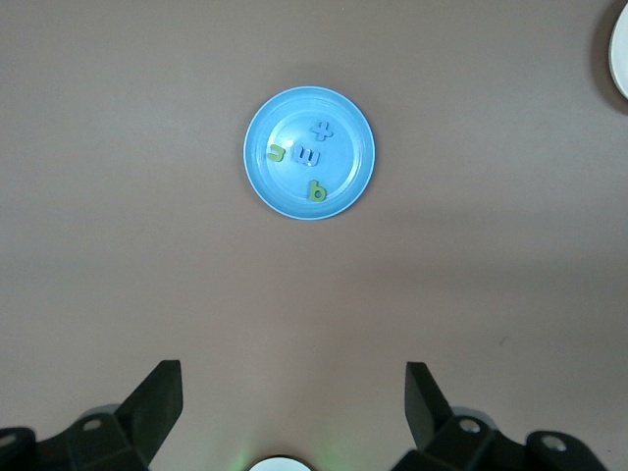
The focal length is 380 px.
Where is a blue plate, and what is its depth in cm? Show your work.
Pixel: (308, 141)
Edges: (309, 86), (309, 219)
Size in the image = 219 − 86 = 133 px
Physical size ≈ 19.9 cm
Depth = focal length × physical size / size in the image = 380 × 19.9 / 133 = 56.9 cm
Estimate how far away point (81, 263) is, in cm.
64.1
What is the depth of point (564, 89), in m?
0.58
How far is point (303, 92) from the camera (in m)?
0.57
